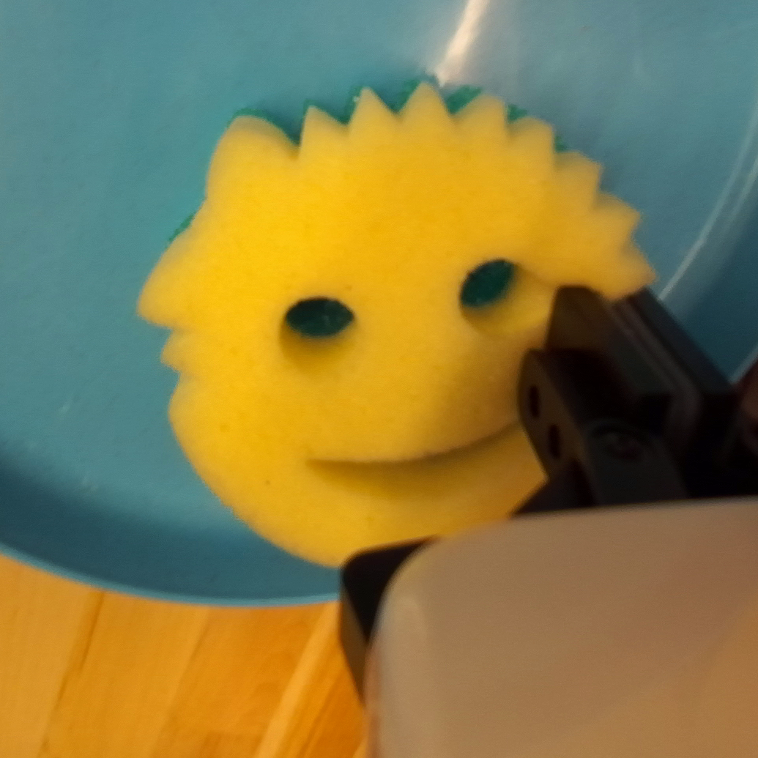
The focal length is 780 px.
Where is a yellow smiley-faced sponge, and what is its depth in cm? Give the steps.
Pixel: (381, 246)
Edges: (262, 535), (495, 98)
Apparent size = √((495 − 262)² + (535 − 98)²) = 495 px
Real size ≈ 9.8 cm
Distance from the camera = focal length × real size / apparent size = 780 × 9.8 / 495 = 15.4 cm
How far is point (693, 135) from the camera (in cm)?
18.9
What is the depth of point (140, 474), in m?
0.203
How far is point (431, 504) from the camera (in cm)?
16.6
